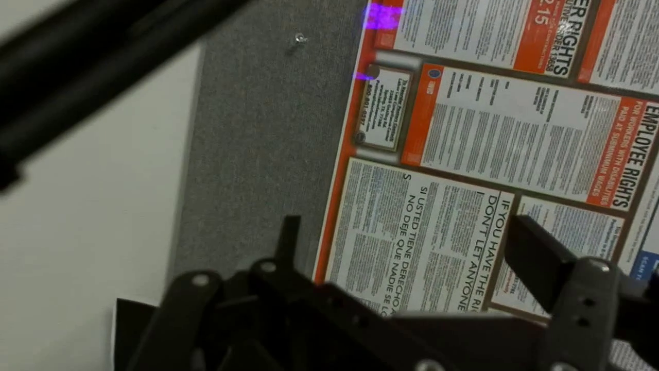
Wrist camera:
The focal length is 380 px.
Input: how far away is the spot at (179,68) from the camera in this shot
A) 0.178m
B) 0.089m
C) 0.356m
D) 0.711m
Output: C) 0.356m
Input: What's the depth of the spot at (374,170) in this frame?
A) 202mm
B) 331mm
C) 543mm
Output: B) 331mm
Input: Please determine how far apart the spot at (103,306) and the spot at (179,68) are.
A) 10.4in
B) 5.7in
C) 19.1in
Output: A) 10.4in
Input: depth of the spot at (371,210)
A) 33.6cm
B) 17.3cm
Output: A) 33.6cm
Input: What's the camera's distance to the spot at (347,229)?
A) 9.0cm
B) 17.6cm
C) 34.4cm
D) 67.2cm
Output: C) 34.4cm
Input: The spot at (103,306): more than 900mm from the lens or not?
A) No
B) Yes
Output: A) No
